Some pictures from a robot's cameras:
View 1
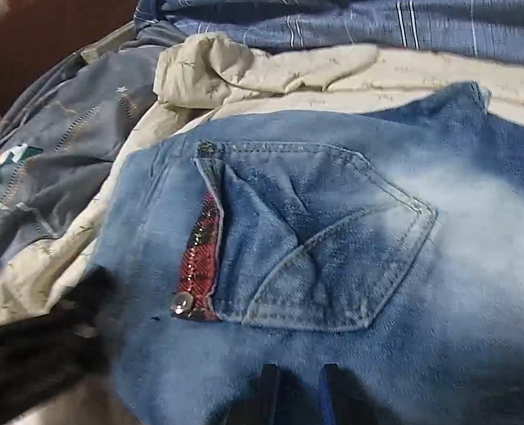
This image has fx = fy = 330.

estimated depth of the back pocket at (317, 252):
133 mm
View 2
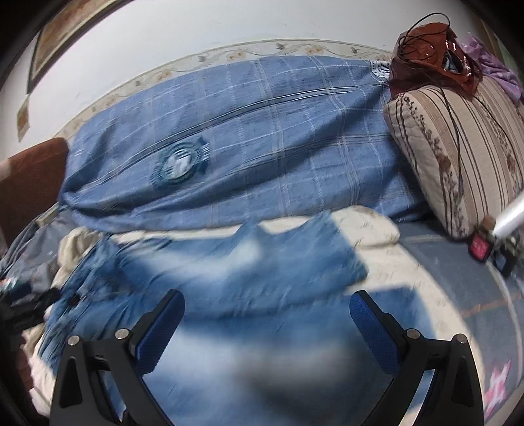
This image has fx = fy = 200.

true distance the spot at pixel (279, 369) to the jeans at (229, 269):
160 mm
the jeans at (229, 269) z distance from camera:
285 mm
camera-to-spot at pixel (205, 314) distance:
227 mm
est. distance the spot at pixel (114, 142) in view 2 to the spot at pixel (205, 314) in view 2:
552 mm
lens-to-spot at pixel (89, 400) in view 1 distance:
157 mm
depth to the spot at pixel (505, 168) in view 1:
148 mm
